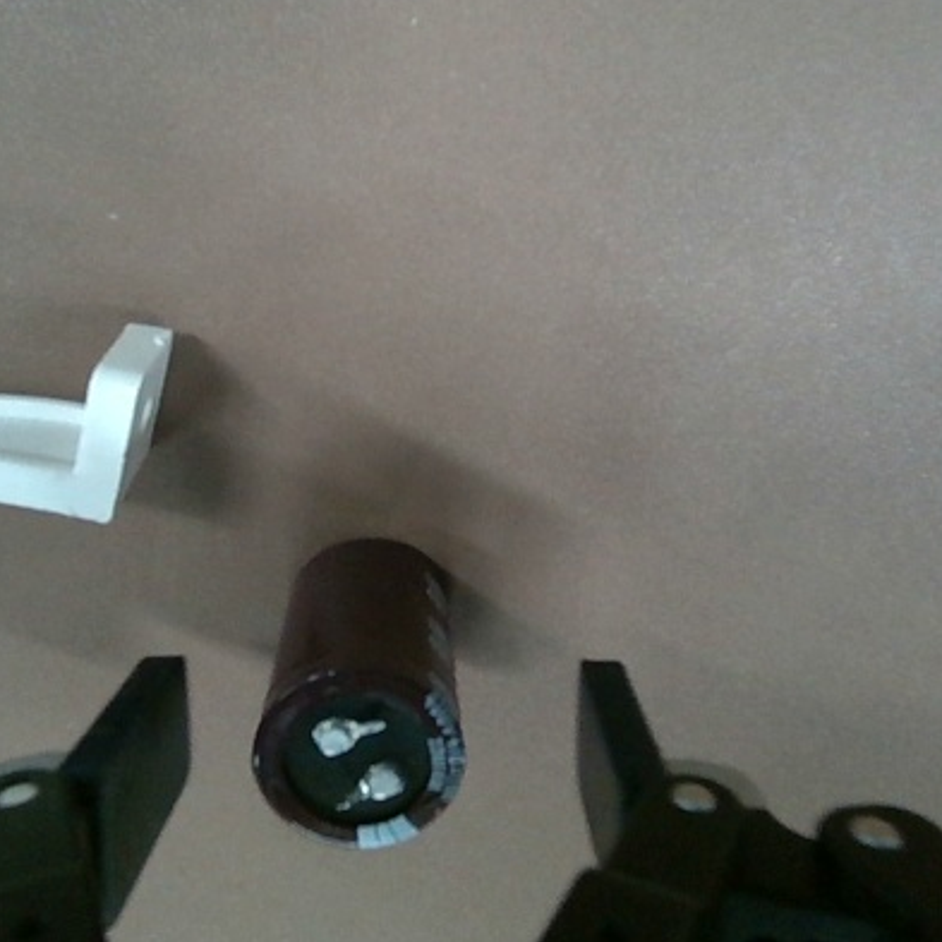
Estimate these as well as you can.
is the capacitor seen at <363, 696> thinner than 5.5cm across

yes

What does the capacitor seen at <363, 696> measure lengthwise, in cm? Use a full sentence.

The length of the capacitor seen at <363, 696> is about 4.8cm.

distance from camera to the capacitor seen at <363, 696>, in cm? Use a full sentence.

The camera sees the capacitor seen at <363, 696> at a depth of 12.2cm.

